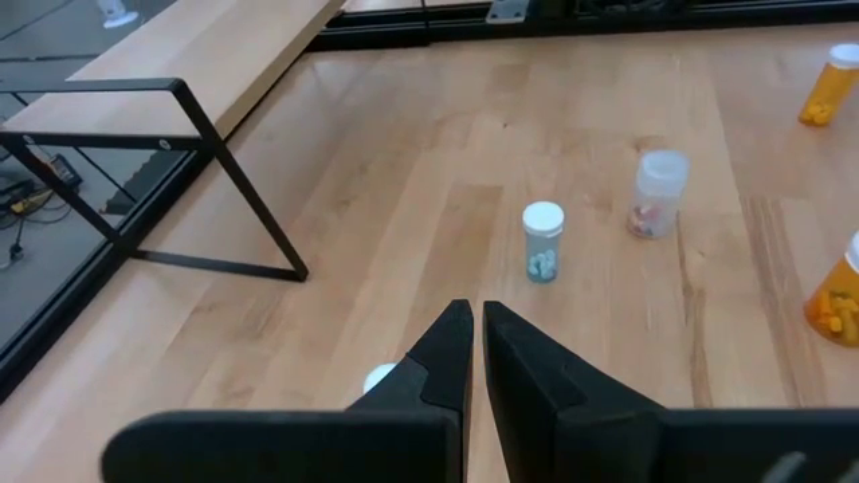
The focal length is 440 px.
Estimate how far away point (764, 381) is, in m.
0.250
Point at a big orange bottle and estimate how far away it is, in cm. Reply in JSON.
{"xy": [834, 302], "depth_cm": 24.8}
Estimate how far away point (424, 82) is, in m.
0.536
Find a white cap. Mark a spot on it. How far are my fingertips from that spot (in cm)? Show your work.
Where the fingertips would meet: pixel (472, 322), depth ≈ 11.0 cm
White cap: pixel (544, 213), depth ≈ 28.2 cm
Forward = object depth - fingertip depth = 28.2 - 11.0 = 17.2 cm
Right of the fingertips ≈ 6.2 cm
Down from the fingertips ≈ -4.0 cm
Total distance = √(forward² + right² + down²) = √(17.2² + 6.2² + (-4.0)²) = 18.7 cm
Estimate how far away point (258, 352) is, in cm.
32.5
